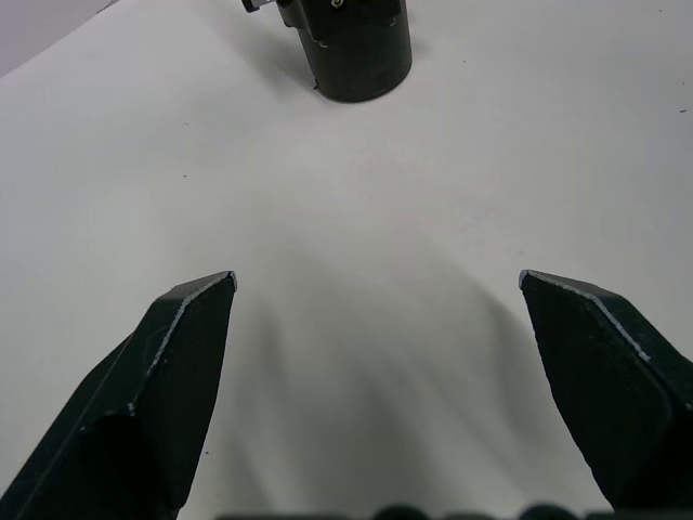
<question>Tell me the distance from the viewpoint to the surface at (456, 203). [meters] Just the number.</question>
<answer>0.157</answer>
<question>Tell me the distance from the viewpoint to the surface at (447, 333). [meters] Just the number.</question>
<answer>0.133</answer>
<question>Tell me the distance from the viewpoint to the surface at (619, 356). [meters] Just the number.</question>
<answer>0.066</answer>
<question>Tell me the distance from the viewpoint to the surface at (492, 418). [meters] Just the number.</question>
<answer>0.118</answer>
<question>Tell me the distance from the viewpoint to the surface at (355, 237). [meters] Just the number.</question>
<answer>0.160</answer>
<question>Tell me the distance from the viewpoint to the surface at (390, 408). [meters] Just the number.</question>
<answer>0.126</answer>
